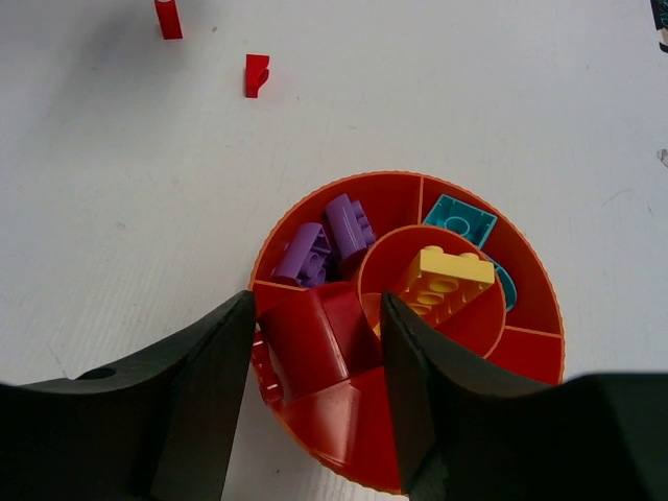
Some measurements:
the spot at pixel (641, 204) distance from viewpoint: 356 millimetres
3D distance between the spot at pixel (445, 270) and the spot at pixel (641, 204): 302 millimetres
sensor-to-spot at pixel (457, 231) distance: 217 millimetres
